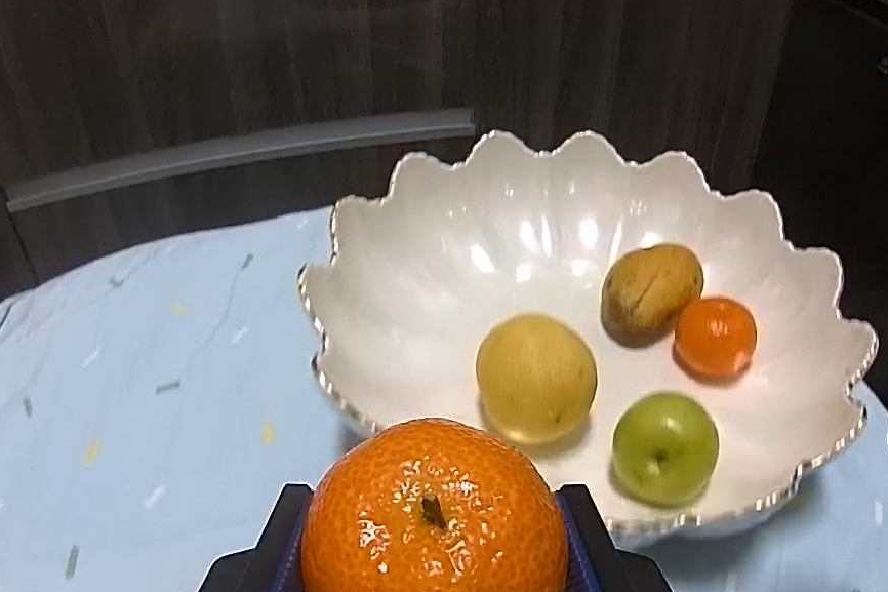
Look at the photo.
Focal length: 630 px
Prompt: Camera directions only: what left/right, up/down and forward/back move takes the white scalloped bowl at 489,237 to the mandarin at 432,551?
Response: 3.5 centimetres left; 9.5 centimetres down; 30.4 centimetres back

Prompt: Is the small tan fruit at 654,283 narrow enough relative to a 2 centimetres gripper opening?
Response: no

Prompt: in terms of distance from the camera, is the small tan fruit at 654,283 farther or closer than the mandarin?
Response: farther

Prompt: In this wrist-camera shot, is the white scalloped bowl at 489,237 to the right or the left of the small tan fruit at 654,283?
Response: left

